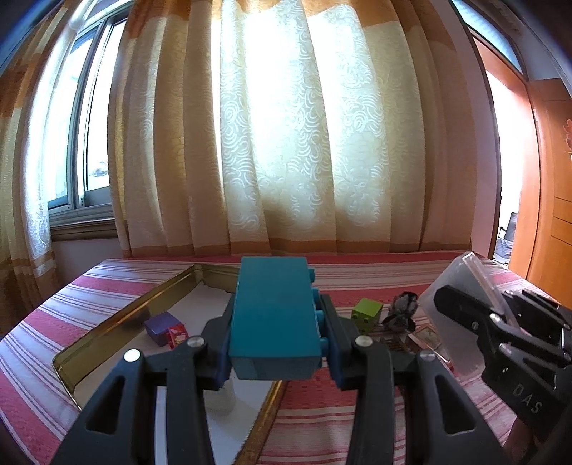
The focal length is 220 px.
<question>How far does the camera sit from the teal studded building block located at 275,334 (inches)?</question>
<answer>Depth: 3.4 inches.</answer>
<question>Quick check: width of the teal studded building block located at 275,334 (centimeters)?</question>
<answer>Somewhere near 3.7 centimeters.</answer>
